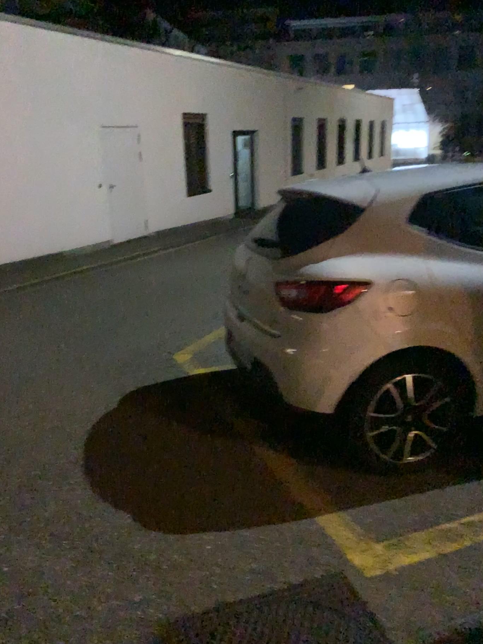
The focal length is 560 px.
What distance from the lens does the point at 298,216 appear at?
113 inches

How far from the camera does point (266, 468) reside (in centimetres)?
279

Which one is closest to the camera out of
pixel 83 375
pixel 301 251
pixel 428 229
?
pixel 428 229

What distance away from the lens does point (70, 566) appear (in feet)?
7.10

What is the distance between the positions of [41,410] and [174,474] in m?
1.23

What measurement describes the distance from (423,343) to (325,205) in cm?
84

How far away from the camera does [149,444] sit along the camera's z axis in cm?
309

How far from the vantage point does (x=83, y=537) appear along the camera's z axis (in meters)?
2.33

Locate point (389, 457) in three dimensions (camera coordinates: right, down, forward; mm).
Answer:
(680, 627, 2610)

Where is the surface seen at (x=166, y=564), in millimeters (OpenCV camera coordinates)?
(-289, 927, 2163)

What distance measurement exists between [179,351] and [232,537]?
235 centimetres

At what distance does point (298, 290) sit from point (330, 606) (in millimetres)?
1344

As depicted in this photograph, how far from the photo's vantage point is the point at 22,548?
228 cm

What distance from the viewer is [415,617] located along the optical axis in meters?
1.83

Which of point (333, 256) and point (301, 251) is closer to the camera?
point (333, 256)

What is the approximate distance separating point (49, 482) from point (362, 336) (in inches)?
65.2

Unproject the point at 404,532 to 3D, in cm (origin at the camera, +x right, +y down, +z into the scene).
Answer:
(65, 84, 226)

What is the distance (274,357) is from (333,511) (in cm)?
84

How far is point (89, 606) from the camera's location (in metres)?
1.97

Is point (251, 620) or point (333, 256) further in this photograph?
point (333, 256)

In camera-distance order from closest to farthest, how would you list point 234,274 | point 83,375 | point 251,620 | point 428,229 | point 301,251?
1. point 251,620
2. point 428,229
3. point 301,251
4. point 234,274
5. point 83,375

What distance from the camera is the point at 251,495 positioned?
2.58 m

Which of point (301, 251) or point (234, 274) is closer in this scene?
point (301, 251)
